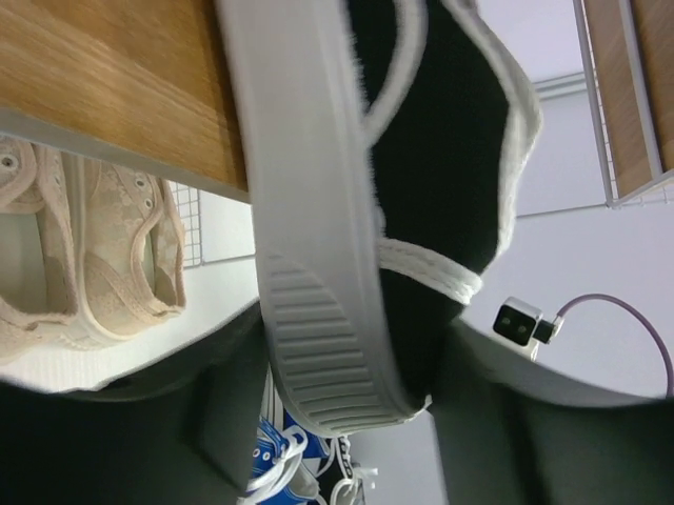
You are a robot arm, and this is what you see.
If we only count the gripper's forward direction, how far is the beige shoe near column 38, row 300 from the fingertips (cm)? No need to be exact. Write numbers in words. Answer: four centimetres
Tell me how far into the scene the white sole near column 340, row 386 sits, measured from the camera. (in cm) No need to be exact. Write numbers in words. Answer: eleven centimetres
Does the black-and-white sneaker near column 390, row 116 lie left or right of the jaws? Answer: right
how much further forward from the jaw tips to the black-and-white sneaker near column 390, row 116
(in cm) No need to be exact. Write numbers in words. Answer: one centimetre
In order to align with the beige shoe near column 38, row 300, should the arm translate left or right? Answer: left
